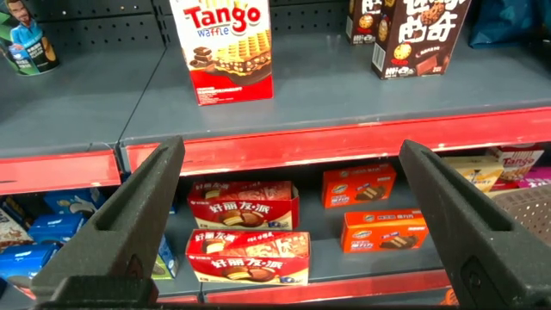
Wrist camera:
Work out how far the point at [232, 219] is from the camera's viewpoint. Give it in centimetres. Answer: 66.3
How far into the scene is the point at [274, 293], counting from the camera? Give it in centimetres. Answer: 59.0
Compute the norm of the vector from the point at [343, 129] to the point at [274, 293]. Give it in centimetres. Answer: 42.8
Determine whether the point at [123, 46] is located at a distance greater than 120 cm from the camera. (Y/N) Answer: N.
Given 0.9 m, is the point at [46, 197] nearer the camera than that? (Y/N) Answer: Y.
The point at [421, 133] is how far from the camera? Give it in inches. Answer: 12.9
